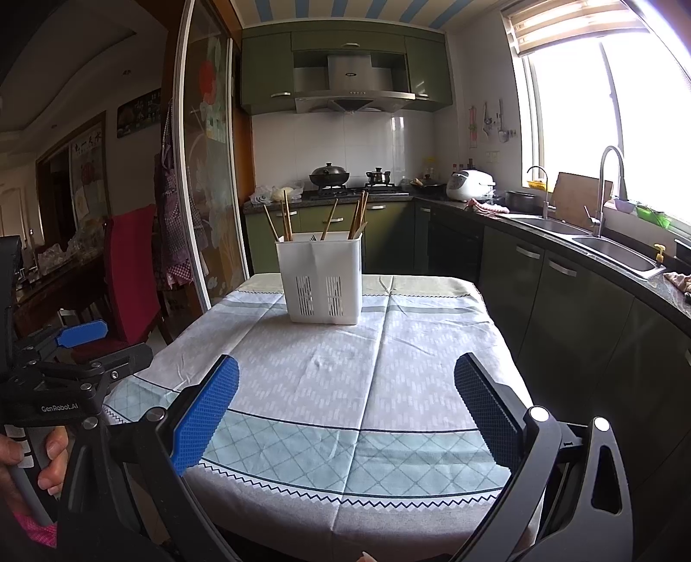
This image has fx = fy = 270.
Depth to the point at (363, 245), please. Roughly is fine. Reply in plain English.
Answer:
The point at (363, 245) has a depth from the camera of 2.0 m.
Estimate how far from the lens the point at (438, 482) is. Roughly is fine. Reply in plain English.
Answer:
The point at (438, 482) sits 0.2 m from the camera.
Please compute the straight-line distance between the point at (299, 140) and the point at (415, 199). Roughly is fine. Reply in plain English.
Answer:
The vector from the point at (299, 140) to the point at (415, 199) has a length of 1.2 m.
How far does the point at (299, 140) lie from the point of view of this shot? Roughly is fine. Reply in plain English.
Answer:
Measured from the camera, the point at (299, 140) is 2.1 m away.
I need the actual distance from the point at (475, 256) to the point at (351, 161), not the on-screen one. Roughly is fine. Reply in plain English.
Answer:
The actual distance between the point at (475, 256) and the point at (351, 161) is close to 1.5 m.
